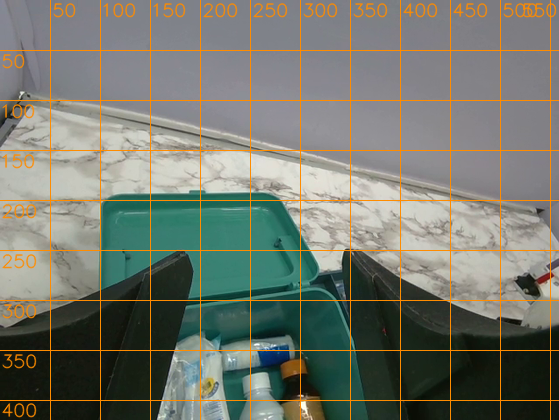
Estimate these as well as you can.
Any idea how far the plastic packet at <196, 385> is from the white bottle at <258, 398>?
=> Best guess: 7.7 centimeters.
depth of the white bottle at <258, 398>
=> The camera is 34.5 centimeters from the white bottle at <258, 398>.
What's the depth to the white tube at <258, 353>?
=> I'd estimate 38.0 centimeters.
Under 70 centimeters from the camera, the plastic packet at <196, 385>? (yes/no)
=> Yes.
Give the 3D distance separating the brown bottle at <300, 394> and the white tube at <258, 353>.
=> About 6.1 centimeters.
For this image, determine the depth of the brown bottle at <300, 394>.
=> It's about 35.6 centimeters away.
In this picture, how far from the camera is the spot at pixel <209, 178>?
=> That's 56.1 centimeters.
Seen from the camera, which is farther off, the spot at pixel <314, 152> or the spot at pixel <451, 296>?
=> It's the spot at pixel <314, 152>.
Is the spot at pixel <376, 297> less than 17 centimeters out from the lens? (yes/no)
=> Yes.
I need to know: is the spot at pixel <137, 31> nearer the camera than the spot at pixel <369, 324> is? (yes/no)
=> No.
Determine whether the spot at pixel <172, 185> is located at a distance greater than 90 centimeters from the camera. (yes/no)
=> No.
